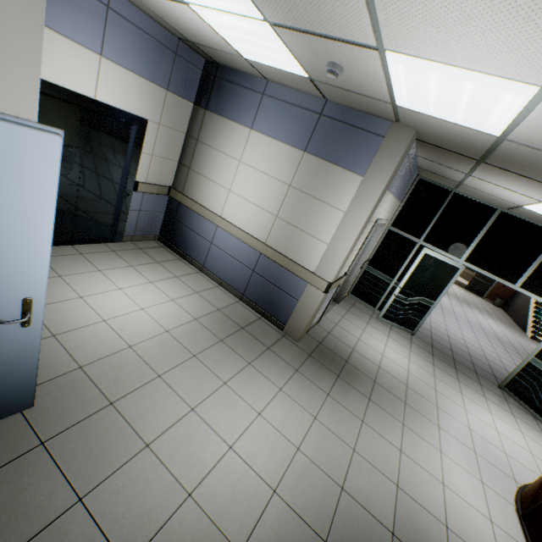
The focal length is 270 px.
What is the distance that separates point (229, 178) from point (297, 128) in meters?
1.35

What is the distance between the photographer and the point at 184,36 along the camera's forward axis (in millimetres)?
3715

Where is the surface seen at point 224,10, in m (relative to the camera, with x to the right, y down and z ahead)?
(-0.40, -2.26, 2.35)

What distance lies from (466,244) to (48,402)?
7224 mm

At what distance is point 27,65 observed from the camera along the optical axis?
1254 mm

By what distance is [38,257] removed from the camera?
61.6 inches

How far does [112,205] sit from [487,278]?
65.1 ft

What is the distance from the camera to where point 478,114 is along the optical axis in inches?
84.8

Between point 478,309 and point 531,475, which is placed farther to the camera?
point 478,309

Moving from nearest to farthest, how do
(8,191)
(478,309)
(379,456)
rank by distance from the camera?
(8,191), (379,456), (478,309)

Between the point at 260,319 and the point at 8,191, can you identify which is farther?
the point at 260,319

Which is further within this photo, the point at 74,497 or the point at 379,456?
the point at 379,456

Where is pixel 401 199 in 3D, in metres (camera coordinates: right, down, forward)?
(2.90, -1.59, 6.01)

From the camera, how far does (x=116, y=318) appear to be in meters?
3.26

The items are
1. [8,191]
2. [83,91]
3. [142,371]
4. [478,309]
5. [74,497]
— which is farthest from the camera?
[478,309]

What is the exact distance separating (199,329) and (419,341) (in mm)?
5343

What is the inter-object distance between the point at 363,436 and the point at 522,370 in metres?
4.85

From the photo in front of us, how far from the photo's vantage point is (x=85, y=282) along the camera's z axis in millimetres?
3596

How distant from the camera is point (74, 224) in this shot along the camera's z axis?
166 inches

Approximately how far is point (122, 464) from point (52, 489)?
0.41 m

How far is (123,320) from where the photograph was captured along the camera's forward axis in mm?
3268

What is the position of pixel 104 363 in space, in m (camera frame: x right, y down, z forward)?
(-1.64, 0.91, 2.67)

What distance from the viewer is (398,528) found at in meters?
2.41
